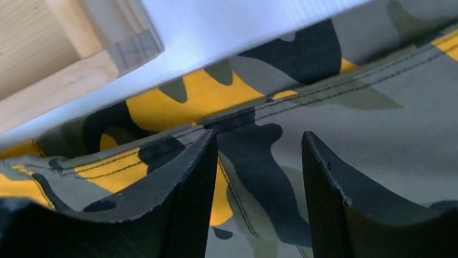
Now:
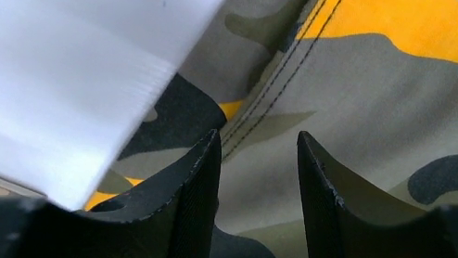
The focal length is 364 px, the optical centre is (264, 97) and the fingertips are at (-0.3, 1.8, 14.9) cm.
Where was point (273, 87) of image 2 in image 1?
[392, 67]
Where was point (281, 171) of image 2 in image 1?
[343, 138]
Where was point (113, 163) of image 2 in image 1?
[233, 55]
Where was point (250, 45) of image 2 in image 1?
[391, 31]
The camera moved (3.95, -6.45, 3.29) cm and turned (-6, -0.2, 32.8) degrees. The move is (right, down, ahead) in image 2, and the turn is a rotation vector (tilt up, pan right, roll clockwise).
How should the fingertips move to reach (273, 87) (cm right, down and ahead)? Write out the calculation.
In image 1: (392, 67)
Lens distortion: small
Corrected for the turn = (392, 67) rotated by (6, 0.2, -32.8) degrees = (348, -37)
Shift in y = -37 - 87 = -124 px
Pixels from centre = -37 - 97 = -134 px
Depth = (focal length · move down - pixels from centre · move ahead) / shift = (364 · (-6.45) - (-134) · 3.29) / (-124) = (-2347.8 - (-440.86)) / (-124) = -1906.94 / (-124) = 15.4 cm
Right of the camera = (x - centre x) · depth / focal length = (273 - 264) · 15.4 / 364 = 0.4 cm
Down from the camera = (y - centre y) · depth / focal length = (87 - 97) · 15.4 / 364 = -0.4 cm
Offset = (right, down, depth) - fingertips = (0.4, -0.4, 15.4) - (-0.3, 1.8, 14.9) = (0.7, -2.2, 0.5) cm
Between the fingers? no
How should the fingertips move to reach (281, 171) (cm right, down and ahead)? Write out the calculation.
In image 1: (343, 138)
Lens distortion: small
Corrected for the turn = (343, 138) rotated by (6, 0.2, -32.8) degrees = (343, 52)
Shift in y = 52 - 171 = -119 px
Pixels from centre = 52 - 97 = -45 px
Depth = (focal length · move down - pixels from centre · move ahead) / shift = (364 · (-6.45) - (-45) · 3.29) / (-119) = (-2347.8 - (-148.05)) / (-119) = -2199.75 / (-119) = 18.5 cm
Right of the camera = (x - centre x) · depth / focal length = (281 - 264) · 18.5 / 364 = 0.9 cm
Down from the camera = (y - centre y) · depth / focal length = (171 - 97) · 18.5 / 364 = 3.8 cm
Offset = (right, down, depth) - fingertips = (0.9, 3.8, 18.5) - (-0.3, 1.8, 14.9) = (1.2, 2.0, 3.6) cm
Between the fingers? no
